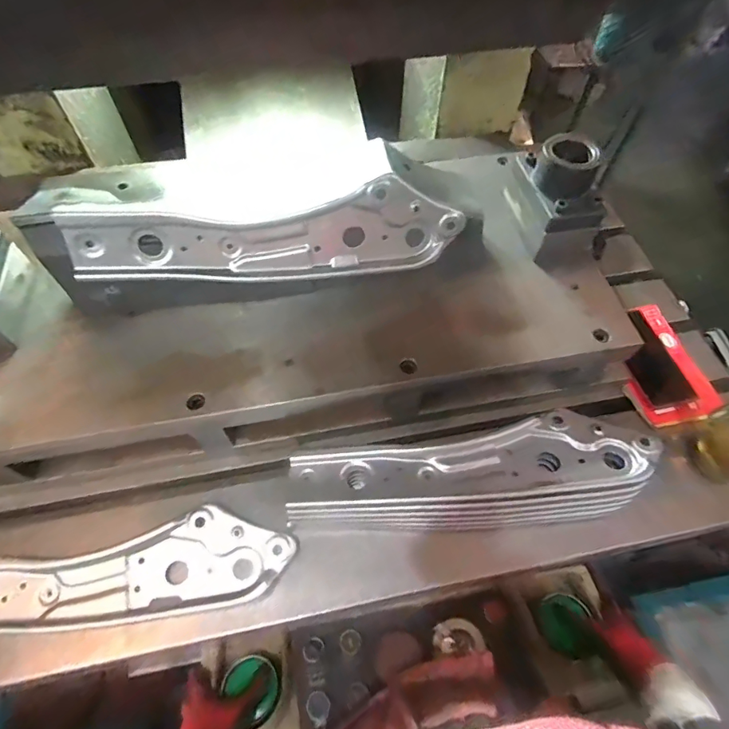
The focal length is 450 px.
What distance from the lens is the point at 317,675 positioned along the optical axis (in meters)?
0.586

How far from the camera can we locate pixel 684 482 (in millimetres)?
601

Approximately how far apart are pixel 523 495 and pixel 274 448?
319 millimetres

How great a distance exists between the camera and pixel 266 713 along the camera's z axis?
553 mm

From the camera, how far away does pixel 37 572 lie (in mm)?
523

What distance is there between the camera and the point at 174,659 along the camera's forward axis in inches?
27.18

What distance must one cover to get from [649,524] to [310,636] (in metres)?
0.474

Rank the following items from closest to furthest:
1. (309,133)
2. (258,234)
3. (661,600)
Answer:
(258,234)
(309,133)
(661,600)

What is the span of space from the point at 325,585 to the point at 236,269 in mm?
389

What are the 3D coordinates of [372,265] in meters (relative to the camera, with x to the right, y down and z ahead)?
(0.010, -0.123, 0.558)

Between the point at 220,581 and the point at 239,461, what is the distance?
0.145 metres

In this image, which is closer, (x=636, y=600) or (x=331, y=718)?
(x=331, y=718)

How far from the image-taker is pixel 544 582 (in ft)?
2.162

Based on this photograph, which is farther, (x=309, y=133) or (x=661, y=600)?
(x=661, y=600)

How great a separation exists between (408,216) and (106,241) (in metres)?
0.336

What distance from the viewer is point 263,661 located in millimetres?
569

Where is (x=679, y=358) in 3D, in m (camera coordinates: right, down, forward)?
(0.484, -0.009, 0.688)

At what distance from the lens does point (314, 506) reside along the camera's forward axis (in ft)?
1.711

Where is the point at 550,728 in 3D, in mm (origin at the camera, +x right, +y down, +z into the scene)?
(113, 221, 273)

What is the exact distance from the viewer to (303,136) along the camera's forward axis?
1.119m

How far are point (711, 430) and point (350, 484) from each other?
0.490 metres

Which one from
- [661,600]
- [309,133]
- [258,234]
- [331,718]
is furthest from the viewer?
[661,600]

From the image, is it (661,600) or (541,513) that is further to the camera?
(661,600)
